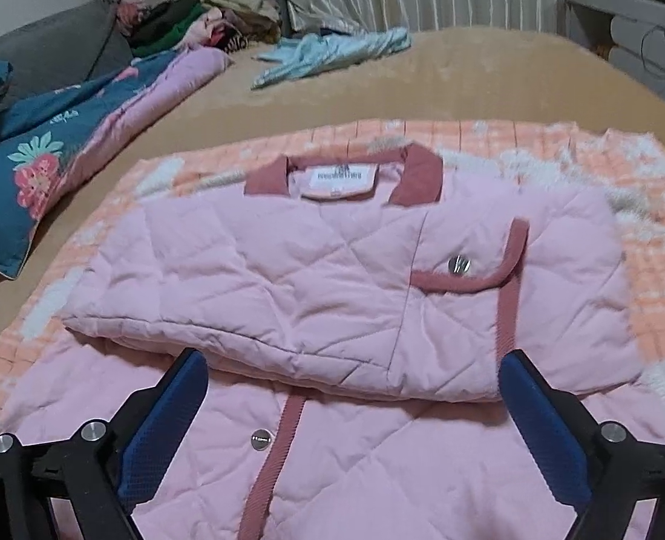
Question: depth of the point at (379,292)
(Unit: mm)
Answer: Roughly 246 millimeters.

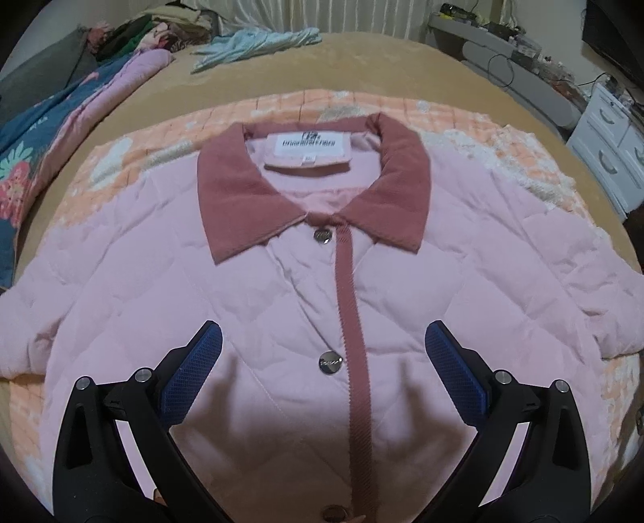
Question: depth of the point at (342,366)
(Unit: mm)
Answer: Roughly 135 millimeters.

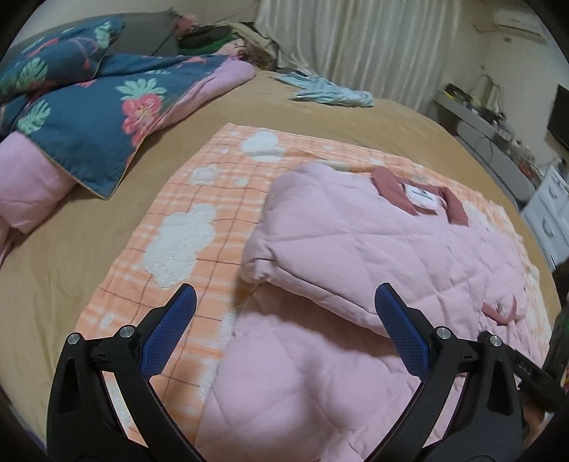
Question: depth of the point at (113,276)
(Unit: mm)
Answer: Roughly 218 millimeters.

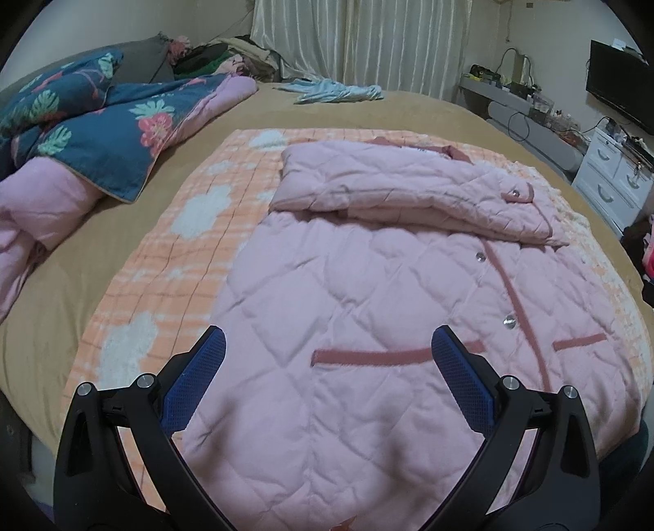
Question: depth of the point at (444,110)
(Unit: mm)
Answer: Roughly 1061 millimeters.

